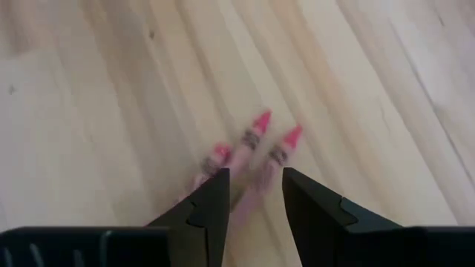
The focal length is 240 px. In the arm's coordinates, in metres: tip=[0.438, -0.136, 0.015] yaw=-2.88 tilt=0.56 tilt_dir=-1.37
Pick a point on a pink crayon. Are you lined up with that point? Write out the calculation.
Pink crayon: at (283, 150)
Where the gripper would land: (256, 177)
Gap right in the image ≈ 0.014 m
Gap up in the image ≈ 0.015 m
Image right, in the arm's axes = (cos(yaw), sin(yaw)) = (cos(-2.88), sin(-2.88)) = (-0.966, -0.259)
Image up, in the arm's axes = (-sin(yaw), cos(yaw)) = (0.259, -0.966)
Move = gap right * image right + gap up * image up = 0.014 * (-0.966, -0.259) + 0.015 * (0.259, -0.966) = (-0.010, -0.018) m
Goal = tip + move = (0.438, -0.136) + (-0.010, -0.018) = (0.428, -0.154) m
Distance to move = sqrt((-0.010)^2 + (-0.018)^2) = 0.021 m
Lined up (within 0.02 m)? 0.021 >= 0.02, so no
